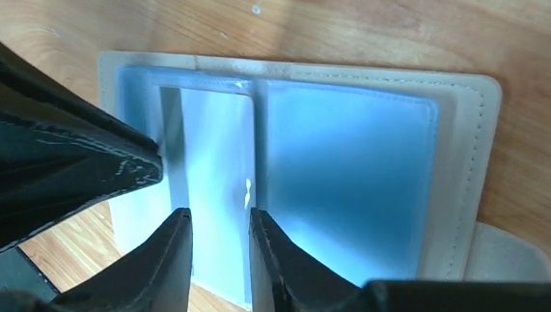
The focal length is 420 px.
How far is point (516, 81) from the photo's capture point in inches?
4.38

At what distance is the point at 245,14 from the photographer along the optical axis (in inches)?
5.69

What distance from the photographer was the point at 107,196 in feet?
0.53

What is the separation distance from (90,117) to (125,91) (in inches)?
1.46

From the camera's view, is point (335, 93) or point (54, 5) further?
point (54, 5)

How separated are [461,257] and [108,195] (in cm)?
12.8

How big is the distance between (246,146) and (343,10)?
5.7cm

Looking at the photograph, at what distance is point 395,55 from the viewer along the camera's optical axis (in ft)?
0.41

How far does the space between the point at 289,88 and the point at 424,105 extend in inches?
1.68

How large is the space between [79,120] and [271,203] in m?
0.08

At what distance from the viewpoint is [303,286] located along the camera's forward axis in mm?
78

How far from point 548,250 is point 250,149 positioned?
0.09 metres

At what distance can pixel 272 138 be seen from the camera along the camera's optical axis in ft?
0.49

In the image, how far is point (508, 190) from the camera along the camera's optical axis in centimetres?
11.9

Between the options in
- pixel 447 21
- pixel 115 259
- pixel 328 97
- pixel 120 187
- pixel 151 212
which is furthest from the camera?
pixel 115 259

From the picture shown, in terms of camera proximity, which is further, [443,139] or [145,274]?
[443,139]

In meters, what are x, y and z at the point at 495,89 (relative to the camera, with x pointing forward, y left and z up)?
(0.114, -0.055, 0.017)

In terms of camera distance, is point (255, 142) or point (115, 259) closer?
point (255, 142)

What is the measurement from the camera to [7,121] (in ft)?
0.37

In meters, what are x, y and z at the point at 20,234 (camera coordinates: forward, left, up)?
(0.140, 0.094, -0.029)

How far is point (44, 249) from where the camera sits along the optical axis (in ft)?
0.95

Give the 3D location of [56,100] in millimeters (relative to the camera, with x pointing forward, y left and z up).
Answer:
(138, 77, 20)

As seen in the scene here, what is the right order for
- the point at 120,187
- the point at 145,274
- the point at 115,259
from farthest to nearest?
the point at 115,259
the point at 120,187
the point at 145,274
